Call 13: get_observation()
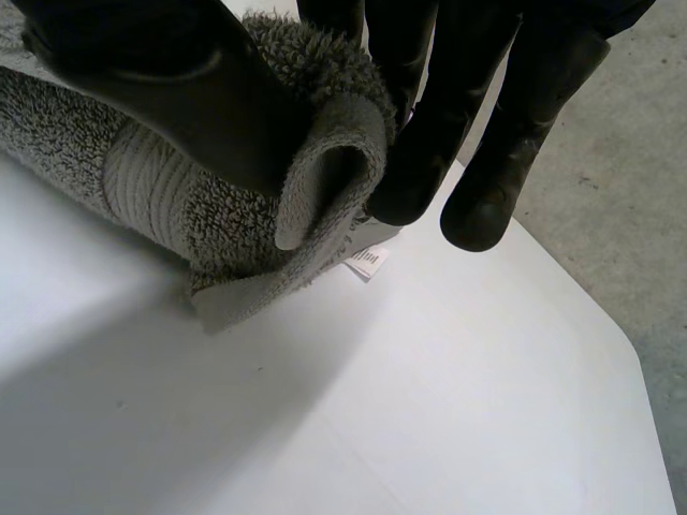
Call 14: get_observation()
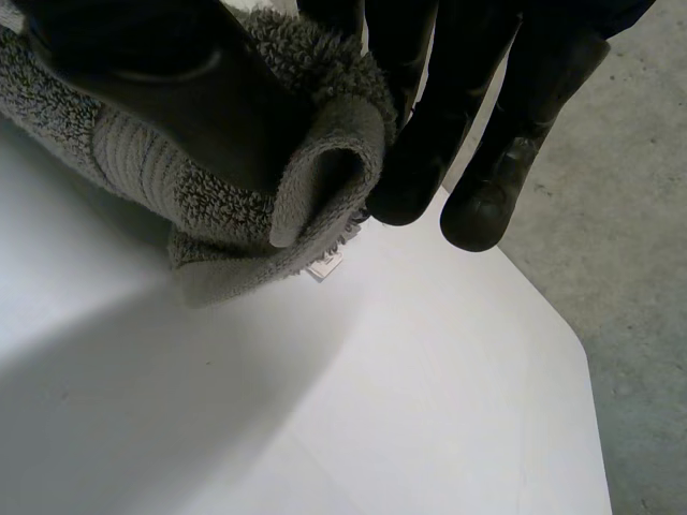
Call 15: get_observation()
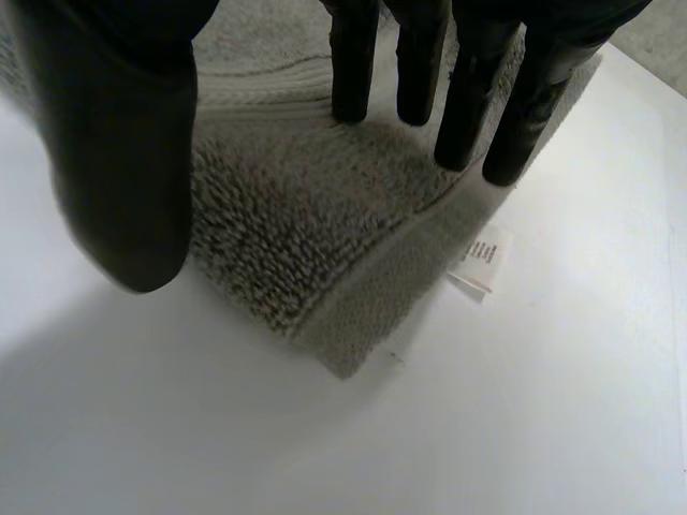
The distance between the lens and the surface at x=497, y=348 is 157 mm.
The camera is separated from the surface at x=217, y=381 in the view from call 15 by 115 mm.
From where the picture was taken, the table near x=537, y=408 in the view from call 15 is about 150 mm away.
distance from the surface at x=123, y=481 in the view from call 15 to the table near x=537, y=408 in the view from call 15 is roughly 131 mm
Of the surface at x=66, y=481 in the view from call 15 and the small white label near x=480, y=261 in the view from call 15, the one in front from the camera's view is the surface at x=66, y=481 in the view from call 15.
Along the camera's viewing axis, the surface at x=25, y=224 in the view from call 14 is 193 mm out.
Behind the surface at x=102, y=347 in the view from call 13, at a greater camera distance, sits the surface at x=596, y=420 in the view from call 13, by 221 mm.
